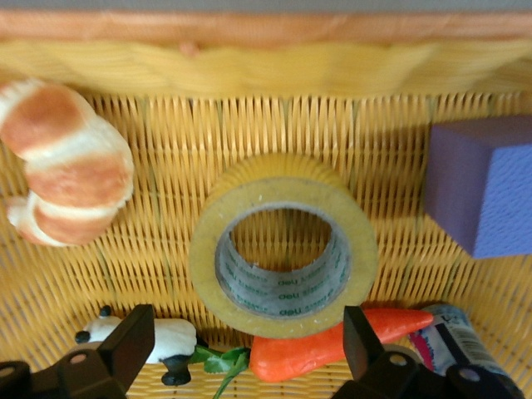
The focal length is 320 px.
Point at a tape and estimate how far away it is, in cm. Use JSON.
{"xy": [263, 302], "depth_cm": 21.5}
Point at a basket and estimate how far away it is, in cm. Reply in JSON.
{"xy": [350, 104], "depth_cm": 19.9}
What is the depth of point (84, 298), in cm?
25.5
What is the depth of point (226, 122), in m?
0.203
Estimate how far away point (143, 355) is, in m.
0.139
